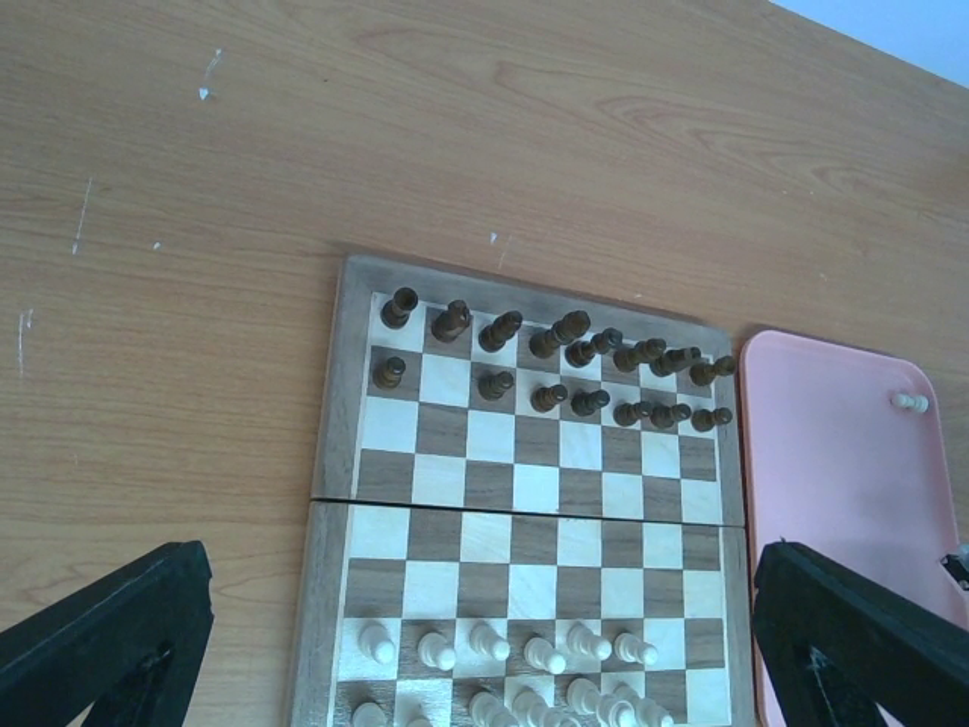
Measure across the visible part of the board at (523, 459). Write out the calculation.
Physical size ≈ 23.6 cm
Edges: (521, 686), (525, 289)
Size in pixels = √((525 - 521)² + (686 - 289)²) = 397 px
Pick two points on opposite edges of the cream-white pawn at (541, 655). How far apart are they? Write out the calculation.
Physical size ≈ 2.4 cm
Edges: (527, 642), (561, 673)
Size in pixels = √((561 - 527)² + (673 - 642)²) = 46 px
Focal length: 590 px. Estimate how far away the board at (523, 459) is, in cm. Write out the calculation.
Depth = focal length × physical size / size in pixels = 590 × 23.6 / 397 = 35.1 cm
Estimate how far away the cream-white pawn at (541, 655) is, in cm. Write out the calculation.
Depth = focal length × physical size / size in pixels = 590 × 2.4 / 46 = 30.8 cm
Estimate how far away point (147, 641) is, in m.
0.078
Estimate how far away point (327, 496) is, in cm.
31.5
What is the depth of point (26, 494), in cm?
28.7
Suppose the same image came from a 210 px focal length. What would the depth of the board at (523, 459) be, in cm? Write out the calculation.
Depth = focal length × physical size / size in pixels = 210 × 23.6 / 397 = 12.5 cm
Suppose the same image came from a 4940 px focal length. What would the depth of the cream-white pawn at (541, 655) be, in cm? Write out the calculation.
Depth = focal length × physical size / size in pixels = 4940 × 2.4 / 46 = 257.7 cm
